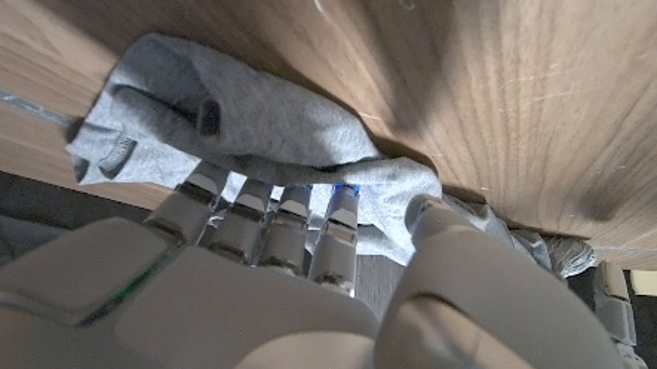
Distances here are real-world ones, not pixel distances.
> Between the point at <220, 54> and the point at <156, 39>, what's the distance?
About 26 millimeters
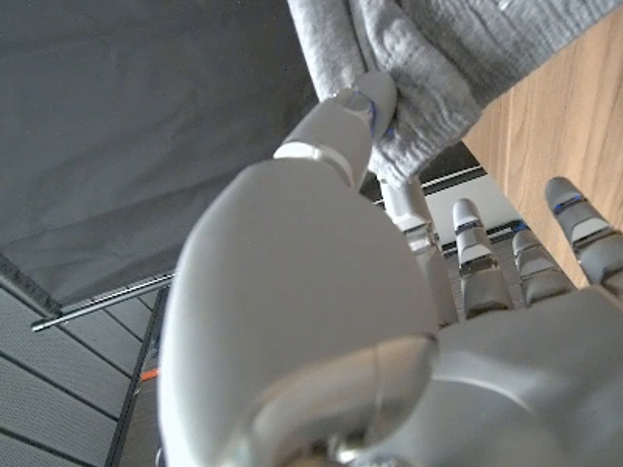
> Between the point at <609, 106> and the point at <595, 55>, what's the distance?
About 30 millimeters
